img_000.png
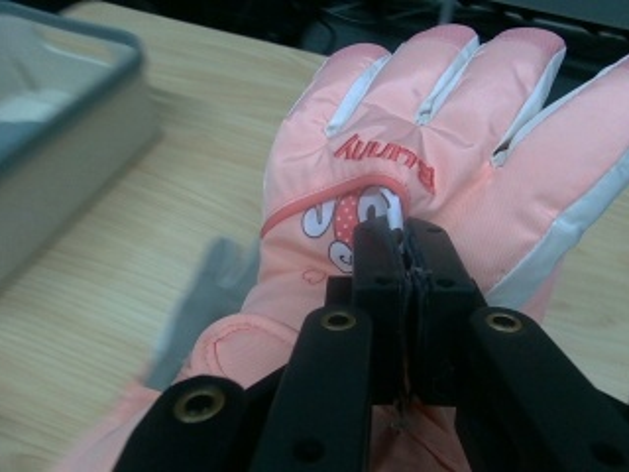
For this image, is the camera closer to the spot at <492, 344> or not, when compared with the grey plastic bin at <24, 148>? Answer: Yes
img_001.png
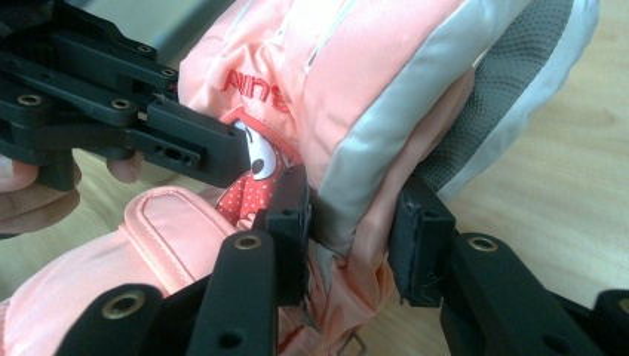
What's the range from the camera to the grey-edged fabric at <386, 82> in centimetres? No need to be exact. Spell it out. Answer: Seven centimetres
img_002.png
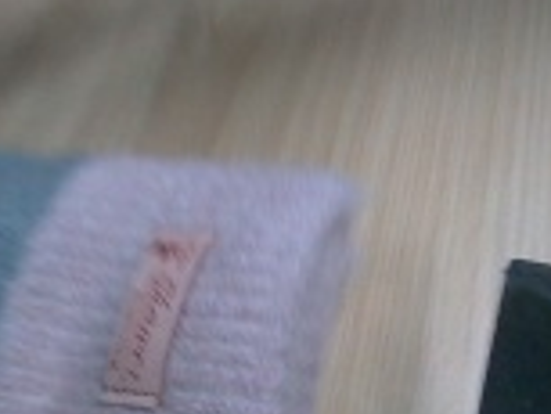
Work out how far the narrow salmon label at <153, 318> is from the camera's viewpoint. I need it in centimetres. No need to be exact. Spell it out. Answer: Fourteen centimetres
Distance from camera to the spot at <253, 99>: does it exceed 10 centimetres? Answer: Yes
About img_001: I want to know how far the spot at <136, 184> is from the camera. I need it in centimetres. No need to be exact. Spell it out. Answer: Twenty-nine centimetres
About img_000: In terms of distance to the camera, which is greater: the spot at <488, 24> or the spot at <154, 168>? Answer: The spot at <488, 24>
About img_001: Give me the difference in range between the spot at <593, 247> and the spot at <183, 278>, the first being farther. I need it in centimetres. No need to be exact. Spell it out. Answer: Eight centimetres
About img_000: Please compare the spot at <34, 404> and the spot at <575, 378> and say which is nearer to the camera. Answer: The spot at <575, 378>
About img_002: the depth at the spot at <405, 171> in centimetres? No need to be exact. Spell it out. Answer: Nineteen centimetres
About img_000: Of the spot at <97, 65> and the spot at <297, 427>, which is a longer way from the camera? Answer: The spot at <97, 65>
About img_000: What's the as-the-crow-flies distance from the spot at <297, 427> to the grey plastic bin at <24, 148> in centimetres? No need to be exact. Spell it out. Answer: Thirty-two centimetres
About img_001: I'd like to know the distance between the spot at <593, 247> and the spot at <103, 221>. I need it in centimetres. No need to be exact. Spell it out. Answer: Thirty-five centimetres
